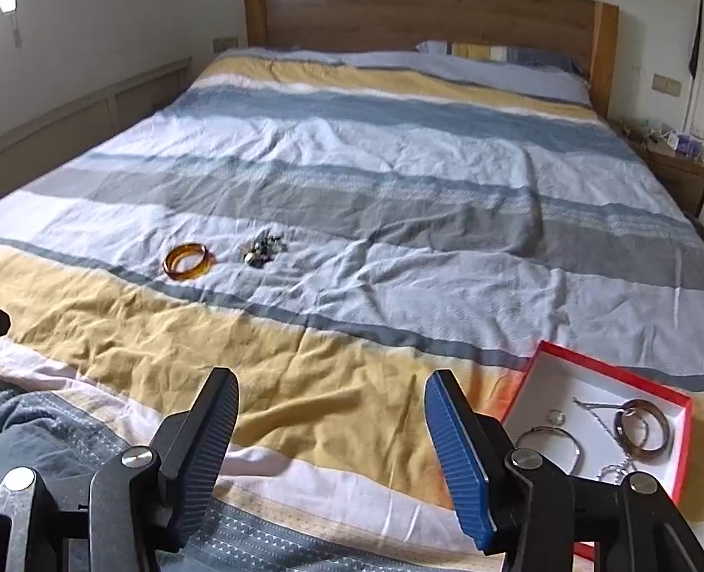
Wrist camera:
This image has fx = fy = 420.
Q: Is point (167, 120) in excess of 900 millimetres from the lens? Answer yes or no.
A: yes
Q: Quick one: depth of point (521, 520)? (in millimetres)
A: It's roughly 65 millimetres from the lens.
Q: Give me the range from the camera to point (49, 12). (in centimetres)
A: Around 113.0 centimetres.
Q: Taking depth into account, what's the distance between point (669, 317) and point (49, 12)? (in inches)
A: It comes to 87.4 inches.
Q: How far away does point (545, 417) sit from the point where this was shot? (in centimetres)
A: 39.5 centimetres.
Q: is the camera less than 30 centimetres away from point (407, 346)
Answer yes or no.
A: no
